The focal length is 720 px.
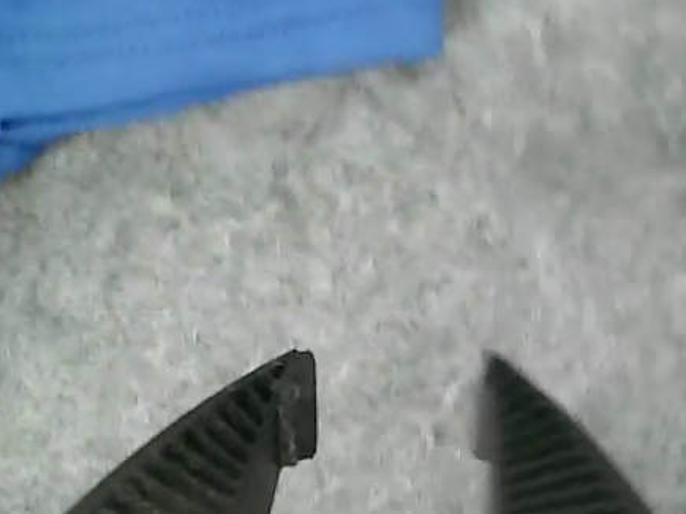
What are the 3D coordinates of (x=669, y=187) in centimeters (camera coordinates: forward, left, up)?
(19.4, -8.8, 1.9)

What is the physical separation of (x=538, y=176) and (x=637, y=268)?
4.1 centimetres

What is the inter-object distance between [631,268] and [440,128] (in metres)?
0.069

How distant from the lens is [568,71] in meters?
0.182

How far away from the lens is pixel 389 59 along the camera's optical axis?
0.562ft

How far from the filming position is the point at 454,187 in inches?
7.71

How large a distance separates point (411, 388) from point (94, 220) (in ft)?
0.351

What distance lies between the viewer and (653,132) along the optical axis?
18.8 cm

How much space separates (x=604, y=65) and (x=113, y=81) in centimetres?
12.1

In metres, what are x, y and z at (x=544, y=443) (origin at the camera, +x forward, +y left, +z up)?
(0.106, -0.030, -0.027)

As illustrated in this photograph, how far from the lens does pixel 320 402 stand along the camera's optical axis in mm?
226

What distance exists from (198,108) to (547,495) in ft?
0.443

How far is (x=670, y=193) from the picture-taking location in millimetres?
195

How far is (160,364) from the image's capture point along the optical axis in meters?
0.222

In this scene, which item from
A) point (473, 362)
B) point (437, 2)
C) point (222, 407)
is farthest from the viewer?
point (473, 362)

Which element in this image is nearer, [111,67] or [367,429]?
[111,67]

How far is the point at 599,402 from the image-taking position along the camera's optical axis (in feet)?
0.735

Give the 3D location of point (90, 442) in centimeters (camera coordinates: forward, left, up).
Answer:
(23.5, 8.2, -6.0)

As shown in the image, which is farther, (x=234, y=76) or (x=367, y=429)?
(x=367, y=429)

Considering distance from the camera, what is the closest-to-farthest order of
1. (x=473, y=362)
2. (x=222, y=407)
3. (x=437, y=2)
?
1. (x=222, y=407)
2. (x=437, y=2)
3. (x=473, y=362)

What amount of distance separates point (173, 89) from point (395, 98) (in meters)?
0.056

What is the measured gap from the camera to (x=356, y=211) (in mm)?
199
